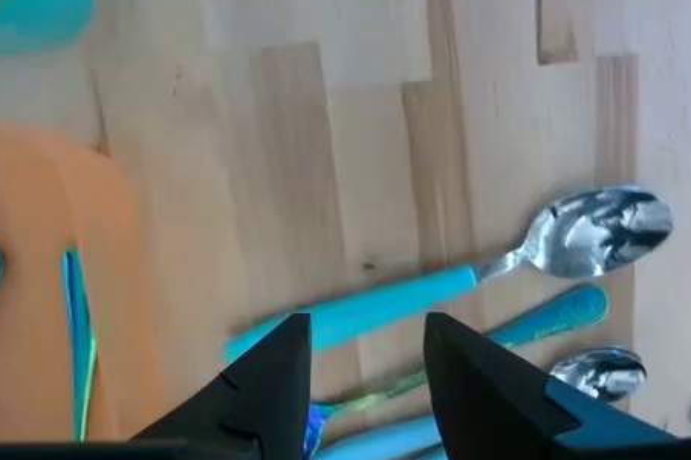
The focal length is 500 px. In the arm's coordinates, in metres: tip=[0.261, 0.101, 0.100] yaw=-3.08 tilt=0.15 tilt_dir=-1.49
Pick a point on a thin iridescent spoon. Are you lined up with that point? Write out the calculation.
Thin iridescent spoon: at (78, 310)
Spot straight below the gripper: (360, 248)
Offset right in the image ≈ -0.118 m
Offset up in the image ≈ -0.025 m
Image right, in the arm's axes = (cos(yaw), sin(yaw)) = (cos(-3.08), sin(-3.08)) = (-0.998, -0.062)
Image up, in the arm's axes = (-sin(yaw), cos(yaw)) = (0.062, -0.998)
Move = offset right × image right + offset up × image up = -0.118 × (-0.998, -0.062) + (-0.025) × (0.062, -0.998) = (0.116, 0.032) m
Goal = tip + move = (0.261, 0.101) + (0.116, 0.032) = (0.377, 0.133) m
Distance to move = √(0.116² + 0.032²) = 0.120 m
Lined up (within 0.02 m)? 0.120 ≥ 0.02, so no
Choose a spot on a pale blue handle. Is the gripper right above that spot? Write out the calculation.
Pale blue handle: at (350, 317)
Spot straight below the gripper: (360, 248)
Offset right in the image ≈ -0.005 m
Offset up in the image ≈ -0.028 m
Image right, in the arm's axes = (cos(yaw), sin(yaw)) = (cos(-3.08), sin(-3.08)) = (-0.998, -0.062)
Image up, in the arm's axes = (-sin(yaw), cos(yaw)) = (0.062, -0.998)
Move = offset right × image right + offset up × image up = -0.005 × (-0.998, -0.062) + (-0.028) × (0.062, -0.998) = (0.003, 0.028) m
Goal = tip + move = (0.261, 0.101) + (0.003, 0.028) = (0.264, 0.129) m
Distance to move = √(0.003² + 0.028²) = 0.028 m
Lined up (within 0.02 m)? 0.028 ≥ 0.02, so no
